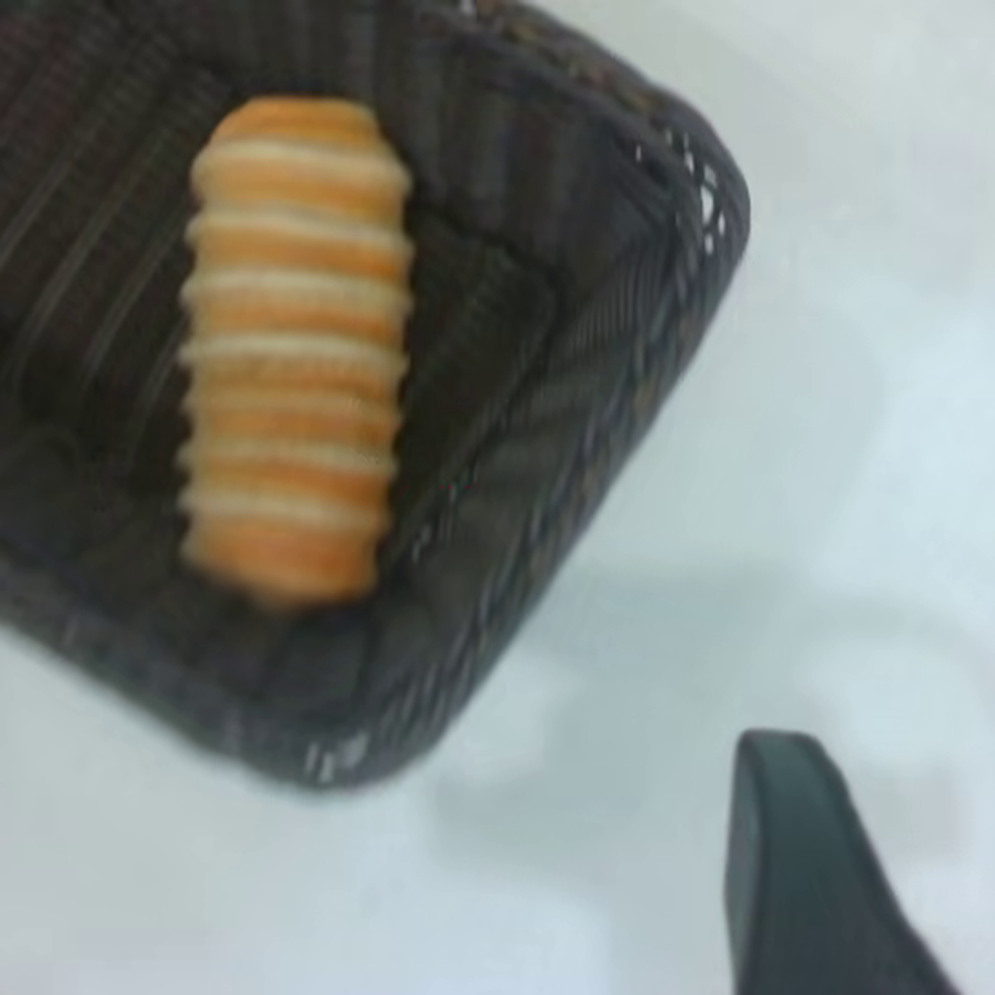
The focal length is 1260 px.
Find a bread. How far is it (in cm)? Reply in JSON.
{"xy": [295, 295], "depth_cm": 34.7}
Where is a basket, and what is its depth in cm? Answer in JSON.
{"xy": [5, 206], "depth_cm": 40.4}
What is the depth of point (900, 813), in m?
0.392
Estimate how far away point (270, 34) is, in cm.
37.0
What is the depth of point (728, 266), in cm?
30.0
